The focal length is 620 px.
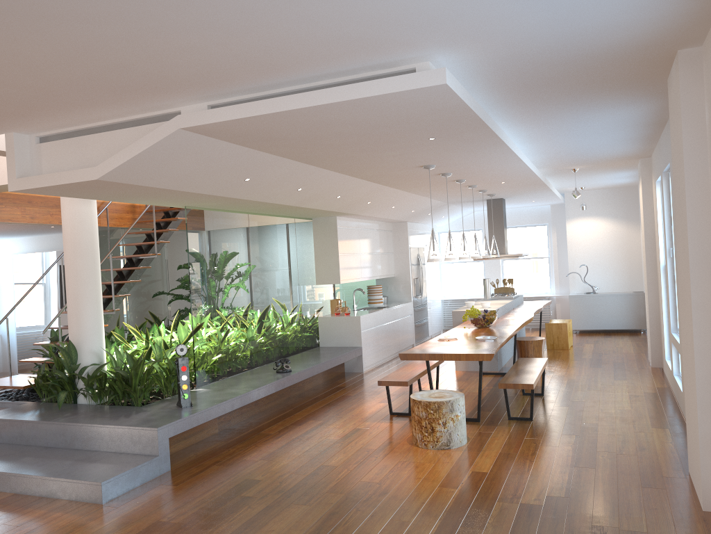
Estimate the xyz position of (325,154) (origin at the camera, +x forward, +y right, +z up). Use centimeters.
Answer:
(531, -25, 97)

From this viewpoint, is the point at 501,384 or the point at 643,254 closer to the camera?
the point at 501,384

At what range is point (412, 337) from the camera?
36.4ft

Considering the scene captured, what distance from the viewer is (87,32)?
2.84m

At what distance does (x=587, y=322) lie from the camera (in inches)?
455

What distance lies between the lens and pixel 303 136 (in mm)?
4540

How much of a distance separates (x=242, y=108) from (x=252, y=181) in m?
1.81

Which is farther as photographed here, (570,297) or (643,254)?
(570,297)

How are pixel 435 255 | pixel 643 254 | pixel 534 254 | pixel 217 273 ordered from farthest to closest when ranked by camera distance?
pixel 534 254, pixel 643 254, pixel 217 273, pixel 435 255

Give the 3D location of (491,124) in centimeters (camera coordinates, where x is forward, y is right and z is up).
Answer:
(466, 103, 108)

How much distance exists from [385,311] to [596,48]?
6693 mm

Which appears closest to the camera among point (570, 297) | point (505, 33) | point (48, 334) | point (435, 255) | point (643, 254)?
point (505, 33)

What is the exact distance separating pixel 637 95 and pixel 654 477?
108 inches

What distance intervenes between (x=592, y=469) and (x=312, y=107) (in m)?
3.18

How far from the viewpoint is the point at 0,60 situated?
314 centimetres

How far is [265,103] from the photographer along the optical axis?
381 centimetres

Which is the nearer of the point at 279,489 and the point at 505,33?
the point at 505,33

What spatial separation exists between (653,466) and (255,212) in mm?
5078

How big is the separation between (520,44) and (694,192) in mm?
1357

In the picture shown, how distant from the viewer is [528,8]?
9.39 ft

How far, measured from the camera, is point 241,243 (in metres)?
7.33

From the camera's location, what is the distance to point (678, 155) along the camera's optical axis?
3.84 metres

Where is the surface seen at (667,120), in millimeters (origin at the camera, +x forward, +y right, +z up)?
(5631, 2854, 1337)
